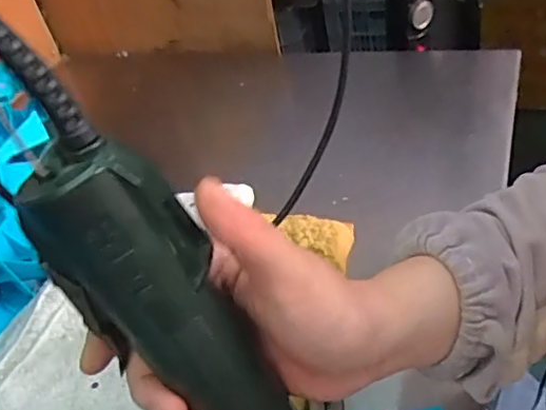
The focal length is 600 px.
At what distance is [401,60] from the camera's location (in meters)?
0.752

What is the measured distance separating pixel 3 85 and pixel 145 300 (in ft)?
2.173

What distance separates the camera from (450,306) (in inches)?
11.06

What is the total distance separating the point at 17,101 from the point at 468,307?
0.702 meters

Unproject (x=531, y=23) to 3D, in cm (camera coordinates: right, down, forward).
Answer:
(70.1, -49.0, 161.9)

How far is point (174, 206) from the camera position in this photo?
0.724 ft

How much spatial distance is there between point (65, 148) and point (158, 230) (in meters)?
0.041

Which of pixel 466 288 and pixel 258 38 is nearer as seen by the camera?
pixel 466 288

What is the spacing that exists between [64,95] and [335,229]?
35.0cm

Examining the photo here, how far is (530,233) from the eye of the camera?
0.996ft

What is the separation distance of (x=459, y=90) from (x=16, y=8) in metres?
0.620

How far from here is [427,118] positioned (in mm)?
673

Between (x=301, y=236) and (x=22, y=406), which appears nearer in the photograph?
(x=22, y=406)

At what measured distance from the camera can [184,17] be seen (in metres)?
0.861

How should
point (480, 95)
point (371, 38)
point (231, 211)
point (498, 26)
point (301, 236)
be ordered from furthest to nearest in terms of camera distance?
point (371, 38)
point (498, 26)
point (480, 95)
point (301, 236)
point (231, 211)

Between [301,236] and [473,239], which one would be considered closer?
[473,239]

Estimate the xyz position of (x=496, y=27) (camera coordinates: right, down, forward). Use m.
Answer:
(0.597, -0.470, 1.594)

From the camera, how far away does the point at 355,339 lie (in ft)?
0.797

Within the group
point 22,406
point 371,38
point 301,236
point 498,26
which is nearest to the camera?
point 22,406

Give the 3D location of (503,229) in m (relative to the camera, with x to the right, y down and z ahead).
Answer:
(0.119, 0.013, 0.306)

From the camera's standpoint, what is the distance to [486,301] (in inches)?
10.97

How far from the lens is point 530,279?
291 millimetres

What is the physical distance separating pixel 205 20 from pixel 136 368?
0.689 meters
